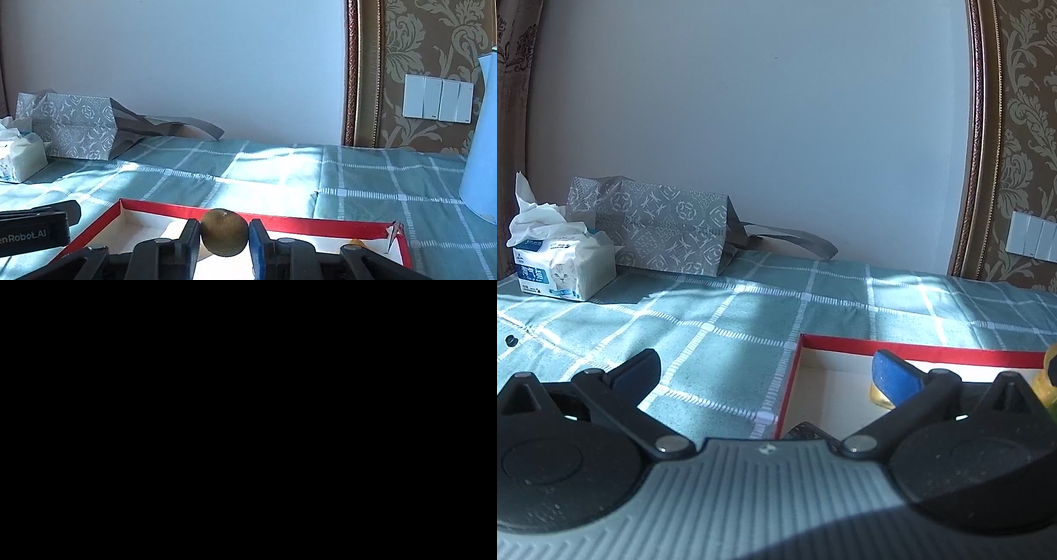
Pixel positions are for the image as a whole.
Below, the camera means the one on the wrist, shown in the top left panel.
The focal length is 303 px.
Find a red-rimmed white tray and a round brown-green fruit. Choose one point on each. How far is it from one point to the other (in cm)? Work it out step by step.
Red-rimmed white tray: at (166, 208), depth: about 33.7 cm
Round brown-green fruit: at (224, 233), depth: about 12.9 cm
Gap in the image plane: about 7.1 cm
Depth gap = 33.7 - 12.9 = 20.8 cm
Straight-line distance = sqrt(gap in the image plane^2 + depth gap^2) = sqrt(7.1^2 + 20.8^2) = 22.0 cm
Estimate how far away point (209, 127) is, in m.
0.61
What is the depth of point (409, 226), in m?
0.31
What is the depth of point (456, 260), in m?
0.24
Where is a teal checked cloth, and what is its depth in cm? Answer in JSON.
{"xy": [368, 175], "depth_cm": 44.1}
